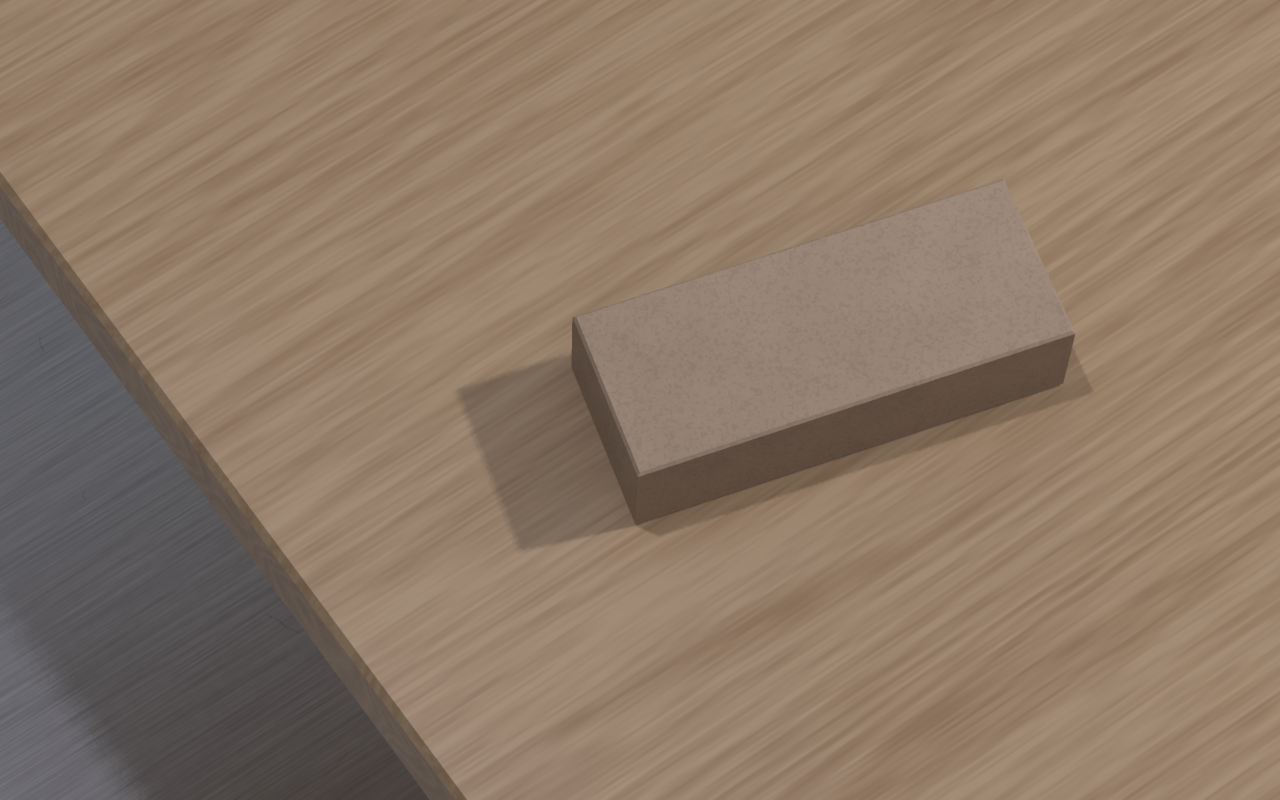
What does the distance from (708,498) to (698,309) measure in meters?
0.049

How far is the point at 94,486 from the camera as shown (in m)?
1.979

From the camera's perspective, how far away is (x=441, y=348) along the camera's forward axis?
3.814ft

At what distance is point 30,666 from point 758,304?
2.851 ft

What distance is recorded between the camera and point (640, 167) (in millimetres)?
1188

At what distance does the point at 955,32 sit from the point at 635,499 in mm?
172

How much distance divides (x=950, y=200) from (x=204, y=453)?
0.669 ft

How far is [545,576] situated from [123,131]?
0.172 metres

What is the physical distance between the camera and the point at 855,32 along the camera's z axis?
120.8 centimetres

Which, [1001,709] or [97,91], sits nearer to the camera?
[1001,709]

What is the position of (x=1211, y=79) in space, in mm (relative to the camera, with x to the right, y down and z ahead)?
(155, -87, 1204)

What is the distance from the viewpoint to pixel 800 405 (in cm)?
112.4

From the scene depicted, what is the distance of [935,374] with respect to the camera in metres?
1.128

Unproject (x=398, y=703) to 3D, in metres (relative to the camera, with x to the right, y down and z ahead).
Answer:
(-0.061, 0.076, 1.118)

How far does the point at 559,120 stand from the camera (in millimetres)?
1193

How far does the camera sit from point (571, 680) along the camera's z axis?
1.122m

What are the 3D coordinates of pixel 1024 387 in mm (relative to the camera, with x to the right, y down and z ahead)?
(100, -3, 1154)

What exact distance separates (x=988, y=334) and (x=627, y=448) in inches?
3.85

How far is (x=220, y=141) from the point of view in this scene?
118.8 centimetres
